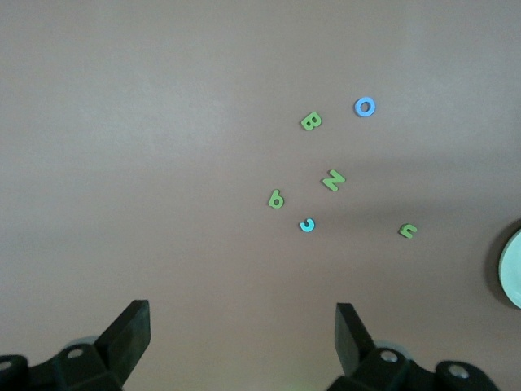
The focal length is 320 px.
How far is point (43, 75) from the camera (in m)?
0.555
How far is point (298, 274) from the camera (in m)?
0.616
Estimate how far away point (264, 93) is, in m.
0.555
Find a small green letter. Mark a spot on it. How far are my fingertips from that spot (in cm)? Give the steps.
Where the fingertips would meet: at (243, 318), depth: about 16.4 cm
Small green letter: at (312, 121), depth: about 55.7 cm
Forward = object depth - fingertip depth = 55.7 - 16.4 = 39.3 cm
Right of the fingertips: about 9.7 cm
Down from the fingertips: about -19.9 cm
Distance = sqrt(forward^2 + right^2 + down^2) = sqrt(39.3^2 + 9.7^2 + (-19.9)^2) = 45.1 cm
